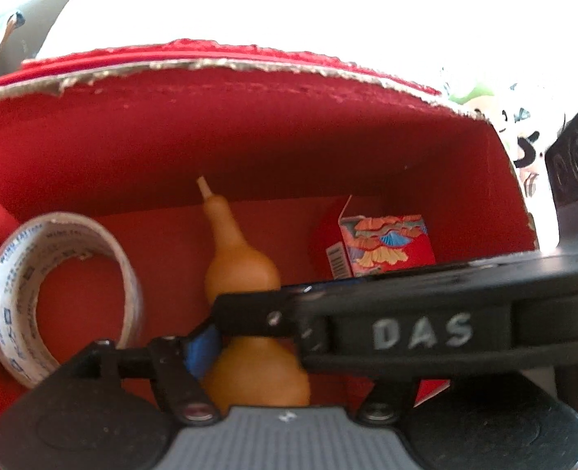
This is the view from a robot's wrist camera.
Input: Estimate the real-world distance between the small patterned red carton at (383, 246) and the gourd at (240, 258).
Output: 9.9 cm.
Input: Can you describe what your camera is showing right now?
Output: I'm looking down into a red box with a worn, pale rim. Inside are an orange gourd-shaped object, a whitish ring that looks like a roll of tape, and a small red patterned box. My black gripper covers part of the view, and there is a bright, pale area beyond the box.
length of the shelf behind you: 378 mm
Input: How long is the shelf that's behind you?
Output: 378 mm
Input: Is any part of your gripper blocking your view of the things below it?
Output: Yes, my black gripper covers part of the objects below it.
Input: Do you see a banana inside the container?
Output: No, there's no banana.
